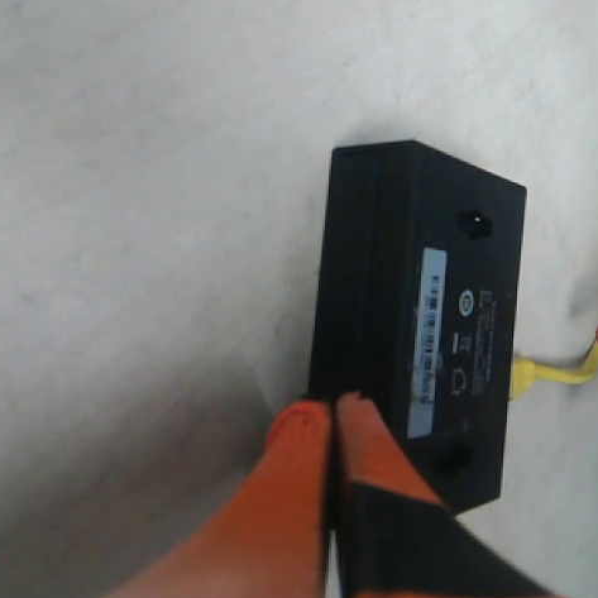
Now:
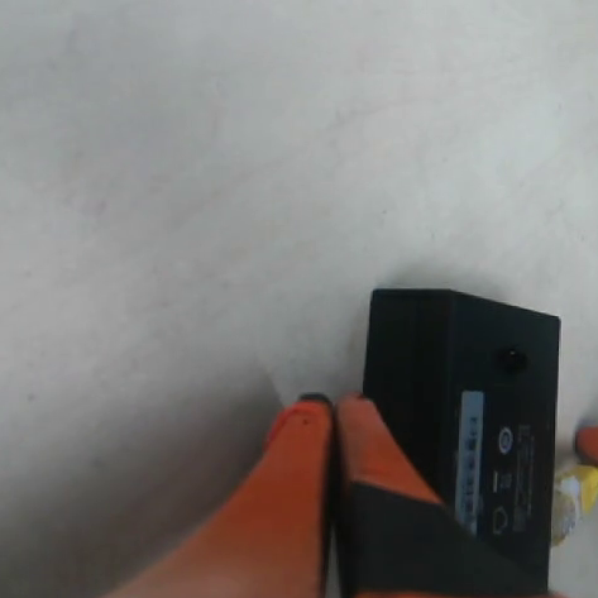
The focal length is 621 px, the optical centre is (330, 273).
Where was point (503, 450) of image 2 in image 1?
[464, 313]
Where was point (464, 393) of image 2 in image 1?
[426, 250]
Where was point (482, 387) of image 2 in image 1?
[445, 246]
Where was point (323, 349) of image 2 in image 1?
[279, 204]
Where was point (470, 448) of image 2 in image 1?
[431, 306]
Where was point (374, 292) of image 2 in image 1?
[334, 151]
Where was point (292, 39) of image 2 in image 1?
out of view
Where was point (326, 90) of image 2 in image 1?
out of view
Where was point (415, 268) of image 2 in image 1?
[378, 130]
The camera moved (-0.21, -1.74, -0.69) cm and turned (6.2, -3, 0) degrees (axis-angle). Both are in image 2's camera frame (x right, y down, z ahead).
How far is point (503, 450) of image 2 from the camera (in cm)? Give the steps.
Match in image 1: (464, 313)
Lens distortion: small
With the camera's turn undone = (464, 313) rotated by (-6.2, 3, 0) degrees = (500, 382)
Disparity in y = 382 − 450 = -68 px
Pixels from centre = 382 − 273 = 109 px
Depth = (focal length × move down − pixels from centre × move ahead) / disparity = (621 × (-1.74) − 109 × (-0.69)) / (-68) = (-1080.54 − (-75.21)) / (-68) = -1005.33 / (-68) = 14.8 cm
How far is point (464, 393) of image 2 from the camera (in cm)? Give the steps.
Match in image 1: (426, 250)
Lens distortion: small
With the camera's turn undone = (426, 250) rotated by (-6.2, 3, 0) degrees = (460, 317)
Disparity in y = 317 − 393 = -76 px
Pixels from centre = 317 − 273 = 44 px
Depth = (focal length × move down − pixels from centre × move ahead) / disparity = (621 × (-1.74) − 44 × (-0.69)) / (-76) = (-1080.54 − (-30.36)) / (-76) = -1050.18 / (-76) = 13.8 cm
